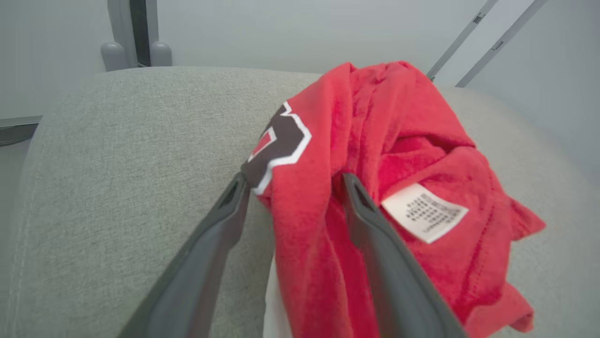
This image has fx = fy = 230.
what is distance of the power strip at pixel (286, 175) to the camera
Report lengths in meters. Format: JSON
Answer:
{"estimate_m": null}
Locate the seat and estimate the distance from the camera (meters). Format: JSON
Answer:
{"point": [116, 141], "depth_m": 0.165}
